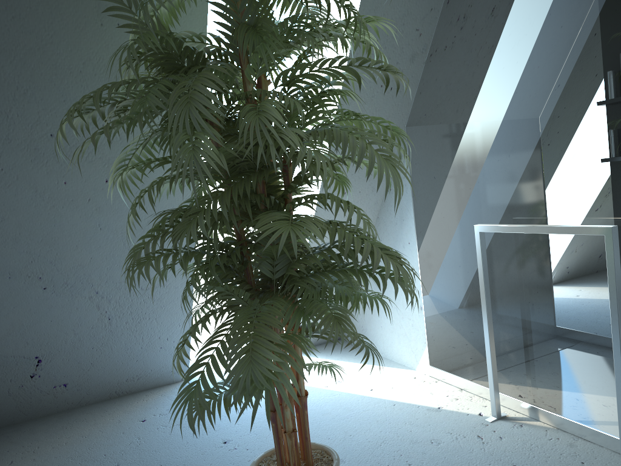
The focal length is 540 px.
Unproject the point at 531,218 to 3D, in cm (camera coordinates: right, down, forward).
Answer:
(90, -6, 219)

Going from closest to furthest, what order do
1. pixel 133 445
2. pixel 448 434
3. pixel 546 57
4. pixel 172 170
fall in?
1. pixel 172 170
2. pixel 546 57
3. pixel 448 434
4. pixel 133 445

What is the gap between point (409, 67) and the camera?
2.62 m

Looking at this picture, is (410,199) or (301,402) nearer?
(301,402)

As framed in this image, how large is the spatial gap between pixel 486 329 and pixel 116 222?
1713mm

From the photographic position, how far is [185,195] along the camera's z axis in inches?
99.3

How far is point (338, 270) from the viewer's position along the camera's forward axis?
1.40m

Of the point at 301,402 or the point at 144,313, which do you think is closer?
the point at 301,402

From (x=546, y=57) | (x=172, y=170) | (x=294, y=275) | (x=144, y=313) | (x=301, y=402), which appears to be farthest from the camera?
(x=144, y=313)

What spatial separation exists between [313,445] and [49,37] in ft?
5.44

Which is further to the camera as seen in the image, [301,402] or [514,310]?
[514,310]

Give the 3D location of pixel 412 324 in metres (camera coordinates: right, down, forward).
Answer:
(0.58, 0.52, 3.04)

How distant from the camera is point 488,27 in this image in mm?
2250

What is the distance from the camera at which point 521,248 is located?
2.26m

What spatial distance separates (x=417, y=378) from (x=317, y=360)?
2.43 ft

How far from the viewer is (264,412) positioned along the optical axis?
2.74 metres

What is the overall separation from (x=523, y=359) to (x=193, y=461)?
1492mm

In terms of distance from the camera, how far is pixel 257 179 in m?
1.55

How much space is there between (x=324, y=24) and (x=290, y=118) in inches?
13.5

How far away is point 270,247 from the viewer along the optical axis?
142 cm

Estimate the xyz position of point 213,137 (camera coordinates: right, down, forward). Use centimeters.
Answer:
(-22, -22, 123)

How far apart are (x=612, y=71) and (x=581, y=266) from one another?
70 cm

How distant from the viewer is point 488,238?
2422 millimetres
